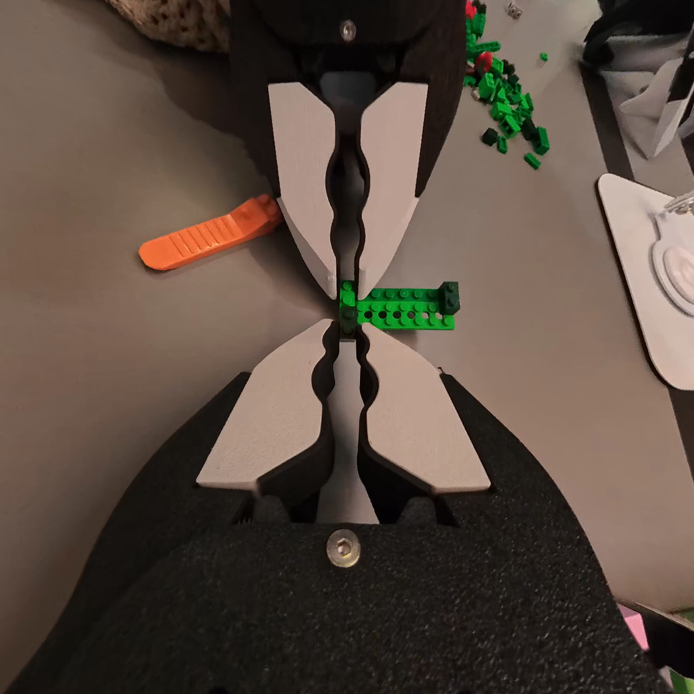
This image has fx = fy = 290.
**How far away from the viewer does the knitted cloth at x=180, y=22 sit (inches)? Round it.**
About 6 in

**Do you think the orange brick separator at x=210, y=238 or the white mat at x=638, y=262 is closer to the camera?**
The orange brick separator

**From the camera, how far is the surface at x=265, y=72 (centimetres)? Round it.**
About 12 cm

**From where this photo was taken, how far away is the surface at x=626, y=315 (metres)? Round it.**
About 0.26 m

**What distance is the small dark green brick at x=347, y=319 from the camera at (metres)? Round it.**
About 0.14 m

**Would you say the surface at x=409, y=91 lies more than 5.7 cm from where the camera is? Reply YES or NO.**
YES

